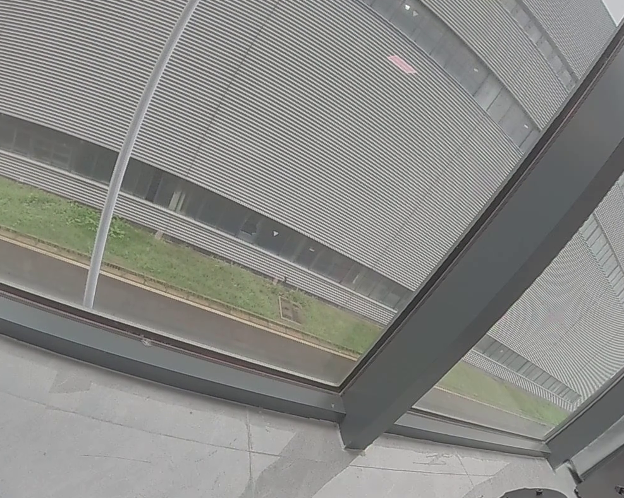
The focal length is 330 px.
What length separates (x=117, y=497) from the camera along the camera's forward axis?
0.347m

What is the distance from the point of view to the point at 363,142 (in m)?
0.559

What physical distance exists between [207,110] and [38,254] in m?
0.387

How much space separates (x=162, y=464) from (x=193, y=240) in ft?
1.274

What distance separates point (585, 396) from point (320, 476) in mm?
1434

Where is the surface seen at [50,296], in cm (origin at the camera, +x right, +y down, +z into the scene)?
(-50.2, 6.1, 53.2)

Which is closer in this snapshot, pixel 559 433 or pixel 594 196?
pixel 594 196

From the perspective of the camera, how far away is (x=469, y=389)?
0.913m

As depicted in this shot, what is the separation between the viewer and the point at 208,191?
53.5 centimetres

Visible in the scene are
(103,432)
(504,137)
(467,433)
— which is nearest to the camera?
(103,432)

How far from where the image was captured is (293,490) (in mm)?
510

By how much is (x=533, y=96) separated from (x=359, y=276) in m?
0.518

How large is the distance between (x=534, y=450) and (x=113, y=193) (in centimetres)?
179.7

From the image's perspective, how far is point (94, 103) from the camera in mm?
439

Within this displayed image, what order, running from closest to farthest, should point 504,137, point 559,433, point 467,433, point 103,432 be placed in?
point 103,432 → point 504,137 → point 467,433 → point 559,433

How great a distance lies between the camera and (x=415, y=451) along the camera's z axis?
0.782 metres

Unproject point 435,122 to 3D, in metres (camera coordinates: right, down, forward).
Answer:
(0.214, -0.232, 0.571)

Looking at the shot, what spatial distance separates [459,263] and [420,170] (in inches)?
8.36

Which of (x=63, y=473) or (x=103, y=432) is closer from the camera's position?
(x=63, y=473)

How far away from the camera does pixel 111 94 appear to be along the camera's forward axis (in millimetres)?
442

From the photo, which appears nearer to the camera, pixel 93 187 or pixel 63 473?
pixel 63 473

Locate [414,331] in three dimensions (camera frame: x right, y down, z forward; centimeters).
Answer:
(22.0, 16.9, 67.0)

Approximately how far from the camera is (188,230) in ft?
1.814
